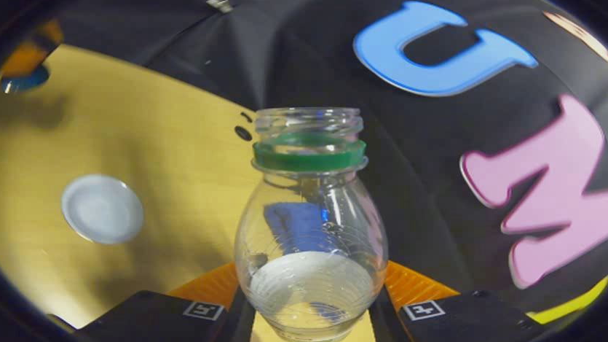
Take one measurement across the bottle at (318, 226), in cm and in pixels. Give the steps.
True size ≈ 6.1 cm
Edges: (238, 226), (383, 226)
Size in pixels = 383 − 238 = 145 px
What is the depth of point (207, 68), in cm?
50.6
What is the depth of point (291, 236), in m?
0.082
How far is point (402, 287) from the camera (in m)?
0.095
